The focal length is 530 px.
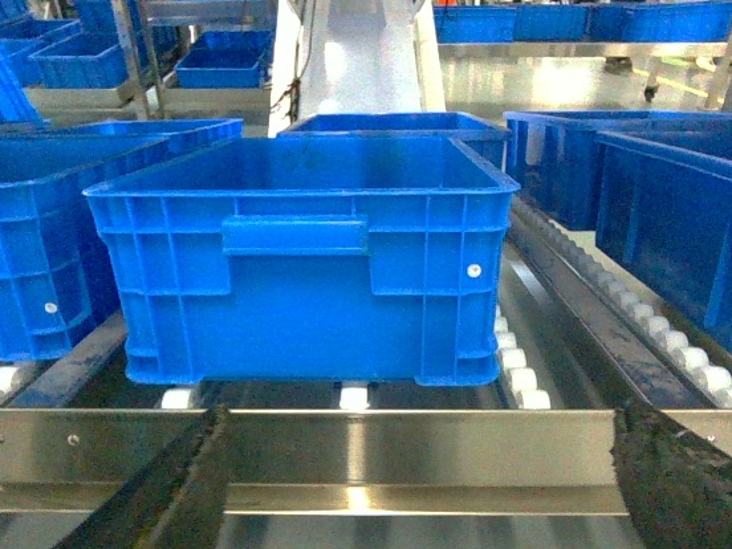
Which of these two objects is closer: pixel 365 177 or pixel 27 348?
pixel 27 348

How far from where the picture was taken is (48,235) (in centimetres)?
45.6

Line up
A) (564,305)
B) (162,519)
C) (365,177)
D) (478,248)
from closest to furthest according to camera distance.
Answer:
1. (162,519)
2. (478,248)
3. (564,305)
4. (365,177)

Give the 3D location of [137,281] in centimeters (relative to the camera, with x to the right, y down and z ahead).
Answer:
(-17.6, 0.6, 41.0)

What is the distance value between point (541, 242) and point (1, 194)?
2.052ft

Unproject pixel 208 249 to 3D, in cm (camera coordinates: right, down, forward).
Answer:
(-11.6, -1.8, 39.5)

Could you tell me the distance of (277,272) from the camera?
40.0 centimetres

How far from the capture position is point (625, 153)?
69.5cm

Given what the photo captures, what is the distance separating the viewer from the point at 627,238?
69.3cm

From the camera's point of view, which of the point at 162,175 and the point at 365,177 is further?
the point at 365,177

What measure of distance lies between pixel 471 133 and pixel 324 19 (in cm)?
74.2

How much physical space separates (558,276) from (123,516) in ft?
2.06

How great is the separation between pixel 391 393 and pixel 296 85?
3.768 feet

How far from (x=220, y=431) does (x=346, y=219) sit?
0.30m

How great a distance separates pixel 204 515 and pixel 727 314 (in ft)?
1.80

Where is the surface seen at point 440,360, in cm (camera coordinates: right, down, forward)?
(5.9, 6.9, 42.4)

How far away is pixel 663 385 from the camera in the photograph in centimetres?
41.4

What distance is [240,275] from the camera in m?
0.40

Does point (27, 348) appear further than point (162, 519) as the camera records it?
Yes

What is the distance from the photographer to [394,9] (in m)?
1.34

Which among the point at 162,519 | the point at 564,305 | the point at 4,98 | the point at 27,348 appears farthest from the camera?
the point at 4,98

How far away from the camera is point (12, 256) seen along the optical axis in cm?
44.7

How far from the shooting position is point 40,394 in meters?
0.39
